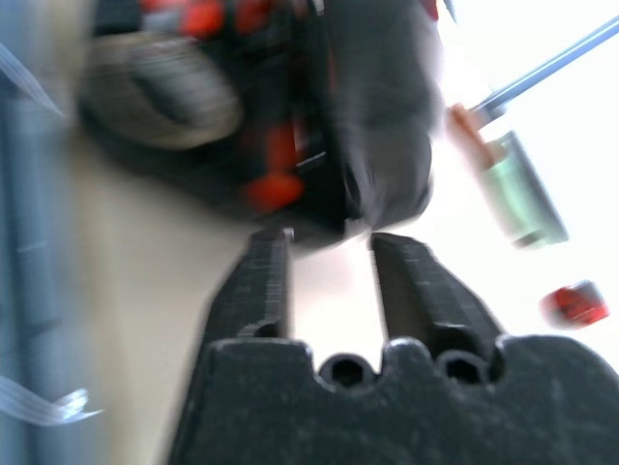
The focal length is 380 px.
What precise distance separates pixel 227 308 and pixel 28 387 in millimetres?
85

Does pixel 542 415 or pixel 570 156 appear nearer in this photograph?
pixel 542 415

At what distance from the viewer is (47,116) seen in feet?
0.487

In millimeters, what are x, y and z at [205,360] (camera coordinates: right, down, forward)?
(-16, 21, 62)

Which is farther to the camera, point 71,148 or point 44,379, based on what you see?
point 71,148

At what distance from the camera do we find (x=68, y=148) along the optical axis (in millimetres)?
149

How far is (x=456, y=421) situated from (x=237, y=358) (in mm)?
33

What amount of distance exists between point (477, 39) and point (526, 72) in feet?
0.482

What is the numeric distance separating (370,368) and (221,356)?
0.024m

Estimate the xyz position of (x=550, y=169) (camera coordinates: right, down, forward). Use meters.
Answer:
(0.543, -0.134, 0.857)

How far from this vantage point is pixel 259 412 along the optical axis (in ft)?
0.171

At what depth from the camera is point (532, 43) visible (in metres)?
0.881

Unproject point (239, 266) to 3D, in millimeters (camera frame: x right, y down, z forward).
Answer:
(-15, 8, 83)

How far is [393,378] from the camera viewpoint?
5.6cm

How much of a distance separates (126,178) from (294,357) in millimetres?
133

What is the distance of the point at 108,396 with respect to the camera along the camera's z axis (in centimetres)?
12.4

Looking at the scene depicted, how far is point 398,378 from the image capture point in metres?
0.056

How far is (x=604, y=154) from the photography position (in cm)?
80.2

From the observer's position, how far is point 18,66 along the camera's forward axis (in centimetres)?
14.9

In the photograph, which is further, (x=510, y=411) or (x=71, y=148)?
(x=71, y=148)

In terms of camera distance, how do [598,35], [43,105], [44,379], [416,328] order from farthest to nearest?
1. [598,35]
2. [43,105]
3. [44,379]
4. [416,328]

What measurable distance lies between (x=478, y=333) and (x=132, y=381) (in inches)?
4.53

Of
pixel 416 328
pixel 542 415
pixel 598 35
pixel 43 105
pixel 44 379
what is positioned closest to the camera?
pixel 542 415
